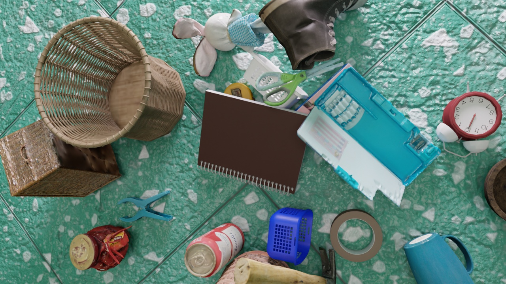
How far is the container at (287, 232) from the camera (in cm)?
67.0
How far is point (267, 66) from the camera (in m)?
0.682
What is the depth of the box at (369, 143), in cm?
64.2
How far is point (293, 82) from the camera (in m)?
0.639
